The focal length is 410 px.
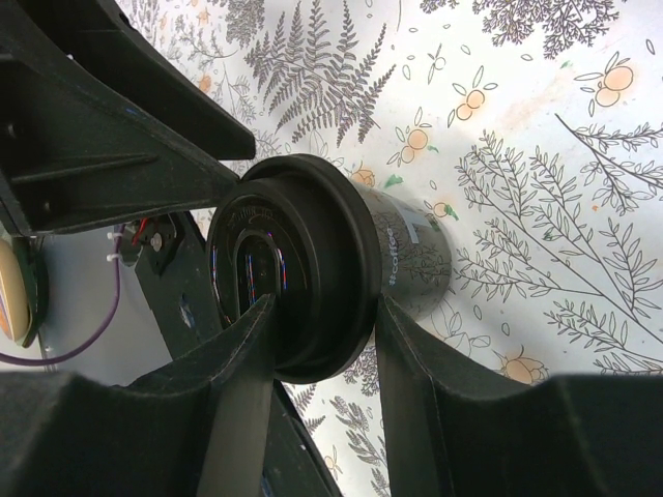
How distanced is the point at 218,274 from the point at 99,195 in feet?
0.19

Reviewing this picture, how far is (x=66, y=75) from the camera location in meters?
0.13

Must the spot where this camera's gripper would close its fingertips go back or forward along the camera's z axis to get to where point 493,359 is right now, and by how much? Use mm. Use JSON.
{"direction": "forward", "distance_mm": 52}

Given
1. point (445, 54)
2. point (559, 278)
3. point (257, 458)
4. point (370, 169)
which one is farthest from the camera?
point (370, 169)

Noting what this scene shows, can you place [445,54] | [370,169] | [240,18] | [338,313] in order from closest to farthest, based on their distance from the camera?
[338,313] < [445,54] < [370,169] < [240,18]

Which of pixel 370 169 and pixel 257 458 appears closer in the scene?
pixel 257 458

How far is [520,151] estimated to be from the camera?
0.19 meters

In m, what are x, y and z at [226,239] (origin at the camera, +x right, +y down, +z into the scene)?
(-0.042, -0.005, 0.163)

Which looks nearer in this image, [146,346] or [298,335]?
[298,335]

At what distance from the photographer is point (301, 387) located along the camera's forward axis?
11.53 inches

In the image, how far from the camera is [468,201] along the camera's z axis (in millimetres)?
210

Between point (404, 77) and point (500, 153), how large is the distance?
77 millimetres

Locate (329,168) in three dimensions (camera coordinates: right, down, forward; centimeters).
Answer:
(-0.1, -3.0, 14.6)

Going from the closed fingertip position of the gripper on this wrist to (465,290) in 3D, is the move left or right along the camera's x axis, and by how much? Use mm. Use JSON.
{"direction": "right", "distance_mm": 71}

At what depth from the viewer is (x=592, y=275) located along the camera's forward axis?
0.567ft

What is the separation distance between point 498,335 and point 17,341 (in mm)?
875

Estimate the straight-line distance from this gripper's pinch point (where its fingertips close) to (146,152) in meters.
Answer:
0.09

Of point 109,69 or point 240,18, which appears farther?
point 240,18

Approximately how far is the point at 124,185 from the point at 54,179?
1.02 inches

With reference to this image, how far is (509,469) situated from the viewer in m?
0.04

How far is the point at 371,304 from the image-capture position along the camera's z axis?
0.437 ft

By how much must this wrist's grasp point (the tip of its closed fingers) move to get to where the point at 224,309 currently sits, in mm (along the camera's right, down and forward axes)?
(-43, 4, 18)

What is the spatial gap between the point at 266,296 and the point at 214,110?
10.6cm

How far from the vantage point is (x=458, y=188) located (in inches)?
8.42

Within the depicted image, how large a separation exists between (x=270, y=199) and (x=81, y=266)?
1.999 feet

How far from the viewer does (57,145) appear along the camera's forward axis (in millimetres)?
149

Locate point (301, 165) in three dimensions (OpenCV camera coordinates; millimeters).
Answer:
(-11, -32, 147)
